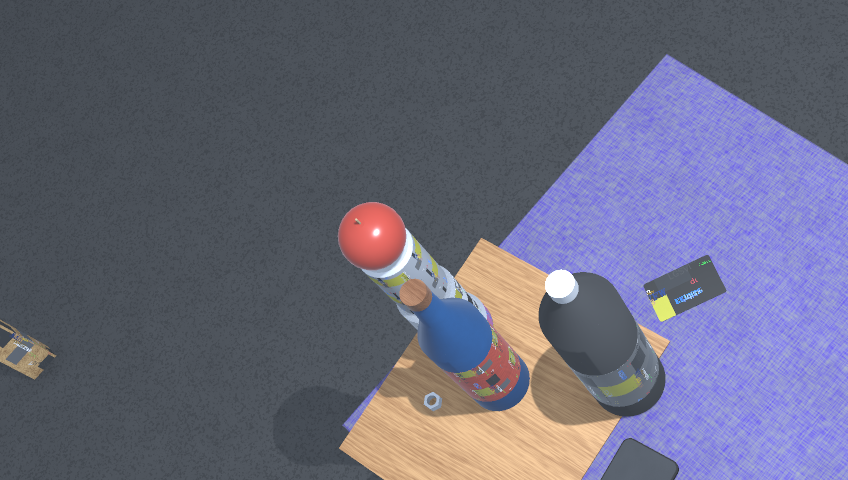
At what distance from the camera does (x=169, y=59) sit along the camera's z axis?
2.97m

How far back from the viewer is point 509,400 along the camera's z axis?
5.307 feet

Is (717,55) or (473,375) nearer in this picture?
(473,375)

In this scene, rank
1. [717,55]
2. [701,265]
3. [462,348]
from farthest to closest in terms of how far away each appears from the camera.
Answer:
[717,55]
[701,265]
[462,348]

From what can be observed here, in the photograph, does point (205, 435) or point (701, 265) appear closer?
point (701, 265)

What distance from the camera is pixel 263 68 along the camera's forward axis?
9.412 ft

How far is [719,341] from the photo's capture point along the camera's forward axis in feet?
5.19

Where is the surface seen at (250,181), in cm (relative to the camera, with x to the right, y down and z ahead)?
(-35.2, -11.9, 276.3)

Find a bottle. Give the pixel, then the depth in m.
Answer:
[601, 342], 1.378 m

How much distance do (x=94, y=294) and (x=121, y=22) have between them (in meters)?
0.66

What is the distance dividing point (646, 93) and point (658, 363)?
0.38 m

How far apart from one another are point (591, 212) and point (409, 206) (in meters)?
0.93

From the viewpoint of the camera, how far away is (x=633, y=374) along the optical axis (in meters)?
1.48

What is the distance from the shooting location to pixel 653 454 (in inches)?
60.94

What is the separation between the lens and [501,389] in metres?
1.58

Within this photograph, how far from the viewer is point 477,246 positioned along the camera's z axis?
5.712 ft

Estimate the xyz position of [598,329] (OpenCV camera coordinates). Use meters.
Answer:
(0.176, 0.090, 1.370)

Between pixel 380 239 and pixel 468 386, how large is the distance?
0.24 meters
